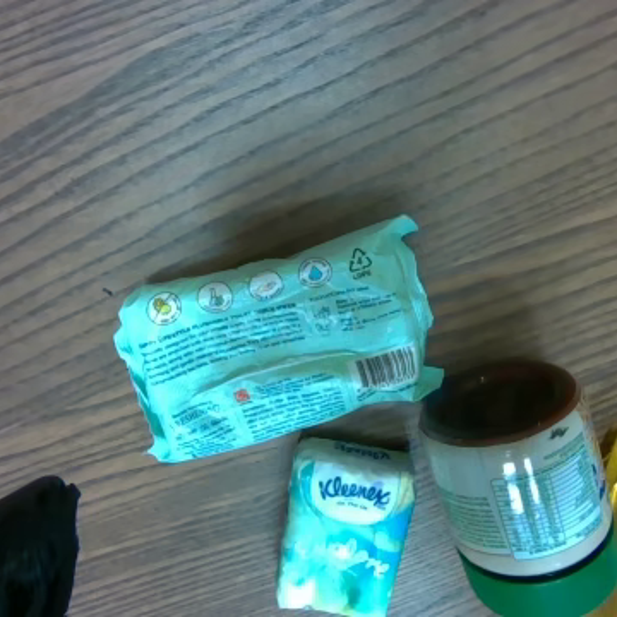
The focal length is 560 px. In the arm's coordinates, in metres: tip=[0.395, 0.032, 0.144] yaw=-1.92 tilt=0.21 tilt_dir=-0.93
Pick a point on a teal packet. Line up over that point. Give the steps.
Teal packet: at (275, 359)
Where the gripper would land: (332, 313)
Offset right in the image ~ -0.022 m
Offset up in the image ~ -0.018 m
Image right, in the arm's axes = (cos(yaw), sin(yaw)) = (cos(-1.92), sin(-1.92)) = (-0.342, -0.940)
Image up, in the arm's axes = (-sin(yaw), cos(yaw)) = (0.940, -0.342)
Move = offset right * image right + offset up * image up = -0.022 * (-0.342, -0.940) + (-0.018) * (0.940, -0.342) = (-0.009, 0.027) m
Target = tip + move = (0.395, 0.032) + (-0.009, 0.027) = (0.386, 0.059) m
Length of the move = sqrt((-0.009)**2 + 0.027**2) = 0.028 m
Lined up to begin with (within 0.02 m)? 0.028 >= 0.02, so no
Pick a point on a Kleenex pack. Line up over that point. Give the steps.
Kleenex pack: at (347, 547)
Where the gripper would land: (332, 313)
Offset right in the image ~ 0.005 m
Offset up in the image ~ -0.102 m
Image right, in the arm's axes = (cos(yaw), sin(yaw)) = (cos(-1.92), sin(-1.92)) = (-0.342, -0.940)
Image up, in the arm's axes = (-sin(yaw), cos(yaw)) = (0.940, -0.342)
Move = offset right * image right + offset up * image up = 0.005 * (-0.342, -0.940) + (-0.102) * (0.940, -0.342) = (-0.098, 0.030) m
Target = tip + move = (0.395, 0.032) + (-0.098, 0.030) = (0.297, 0.062) m
Length of the move = sqrt((-0.098)**2 + 0.030**2) = 0.102 m
Lined up to begin with (within 0.02 m)? 0.102 >= 0.02, so no
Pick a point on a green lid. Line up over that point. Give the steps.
Green lid: at (545, 588)
Where the gripper would land: (332, 313)
Offset right in the image ~ 0.077 m
Offset up in the image ~ -0.097 m
Image right, in the arm's axes = (cos(yaw), sin(yaw)) = (cos(-1.92), sin(-1.92)) = (-0.342, -0.940)
Image up, in the arm's axes = (-sin(yaw), cos(yaw)) = (0.940, -0.342)
Move = offset right * image right + offset up * image up = 0.077 * (-0.342, -0.940) + (-0.097) * (0.940, -0.342) = (-0.118, -0.039) m
Target = tip + move = (0.395, 0.032) + (-0.118, -0.039) = (0.277, -0.007) m
Length of the move = sqrt((-0.118)**2 + (-0.039)**2) = 0.124 m
Lined up to begin with (within 0.02 m)? 0.124 >= 0.02, so no
